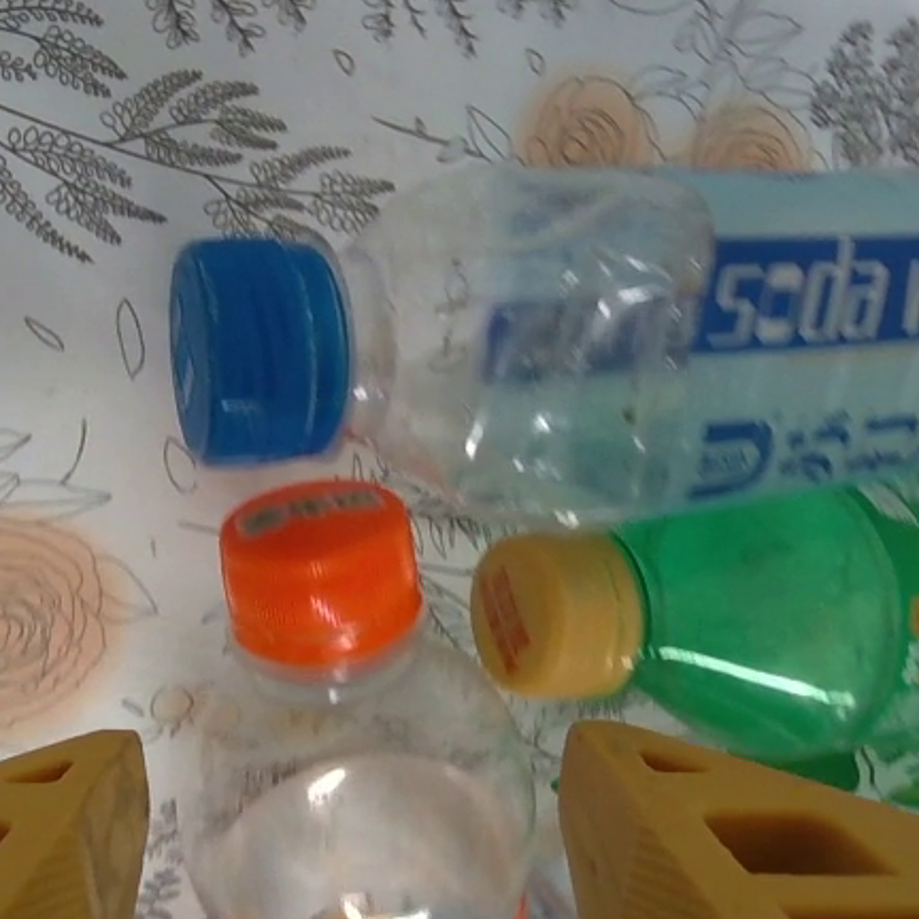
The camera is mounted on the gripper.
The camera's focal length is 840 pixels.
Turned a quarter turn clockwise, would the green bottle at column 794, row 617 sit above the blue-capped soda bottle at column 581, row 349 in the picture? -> no
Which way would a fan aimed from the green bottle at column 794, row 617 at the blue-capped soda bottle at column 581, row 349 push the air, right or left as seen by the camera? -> left
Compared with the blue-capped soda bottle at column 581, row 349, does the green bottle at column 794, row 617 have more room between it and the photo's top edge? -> yes
